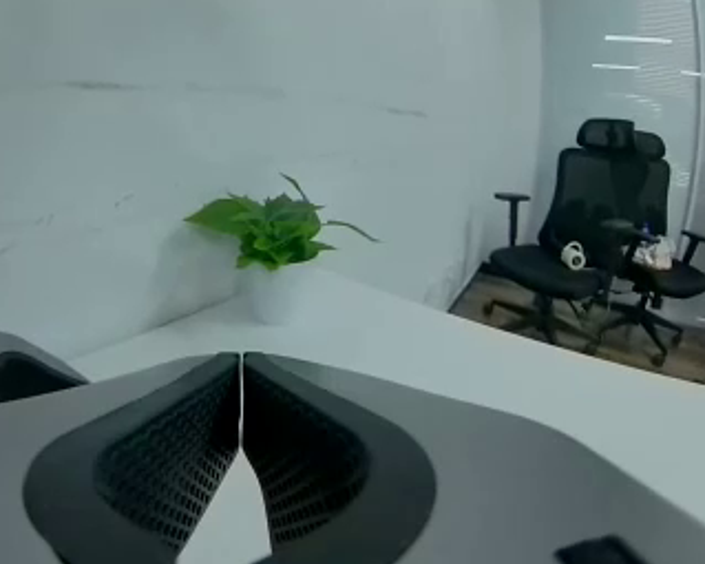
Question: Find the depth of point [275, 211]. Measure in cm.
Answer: 43.8

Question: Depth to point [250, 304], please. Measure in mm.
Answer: 506

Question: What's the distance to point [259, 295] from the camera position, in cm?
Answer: 43.3

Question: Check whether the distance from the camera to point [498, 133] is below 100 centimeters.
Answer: No

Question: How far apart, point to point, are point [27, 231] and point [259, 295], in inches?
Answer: 11.3

